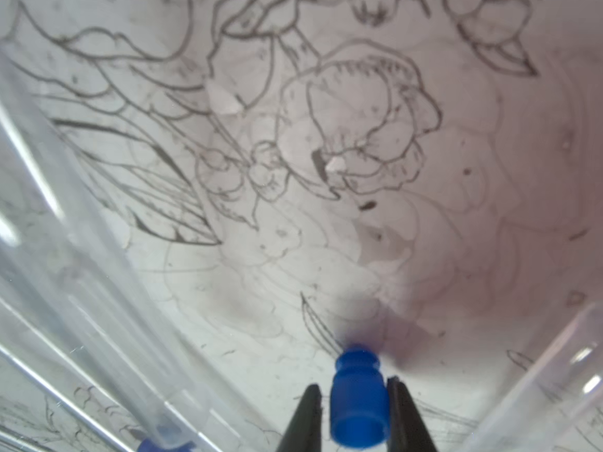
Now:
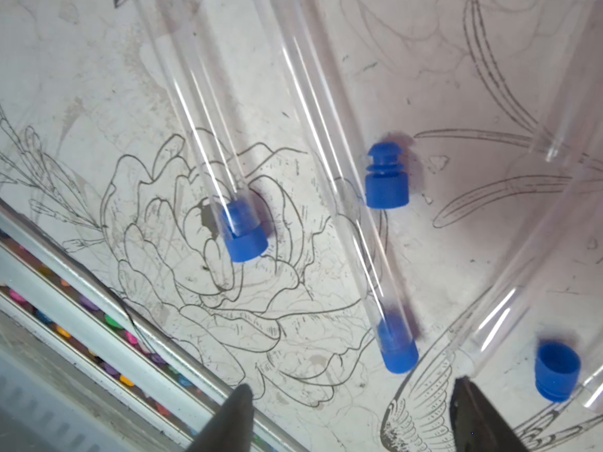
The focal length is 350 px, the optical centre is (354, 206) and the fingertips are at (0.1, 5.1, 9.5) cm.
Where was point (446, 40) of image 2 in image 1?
[295, 338]
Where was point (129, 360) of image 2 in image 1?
out of view
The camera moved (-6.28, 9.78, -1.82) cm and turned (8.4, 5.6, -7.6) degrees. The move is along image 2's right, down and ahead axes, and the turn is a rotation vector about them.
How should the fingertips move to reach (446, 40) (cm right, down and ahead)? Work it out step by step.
Match in image 1: (295, 338)
Lens distortion: small
With the camera's turn undone = (295, 338) rotated by (-8.4, -5.6, 7.6) degrees = (231, 392)
Shift in y = 392 − 40 = 352 px
Pixels from centre = 392 − 206 = 186 px
Depth = (focal length × move down − pixels from centre × move ahead) / shift = (350 × 9.78 − 186 × (-1.82)) / 352 = (3423 − (-338.52)) / 352 = 3761.52 / 352 = 10.7 cm
Right of the camera ≈ 2.8 cm
Down from the camera ≈ -4.7 cm
From the fingertips = (right, down, depth) − fingertips = (2.8, -4.7, 10.7) − (0.1, 5.1, 9.5) = (2.7, -9.8, 1.2) cm
Is that point where the fingertips would close? no
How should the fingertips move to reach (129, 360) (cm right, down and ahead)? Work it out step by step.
Match in image 1: out of view, so can't triangulate
Depth ≈ 19.0 cm
Right of the camera ≈ -12.2 cm
Down from the camera ≈ 7.8 cm
From the fingertips = (right, down, depth) − fingertips = (-12.2, 7.8, 19.0) − (0.1, 5.1, 9.5) = (-12.3, 2.7, 9.5) cm
Is that point where the fingertips would close? no
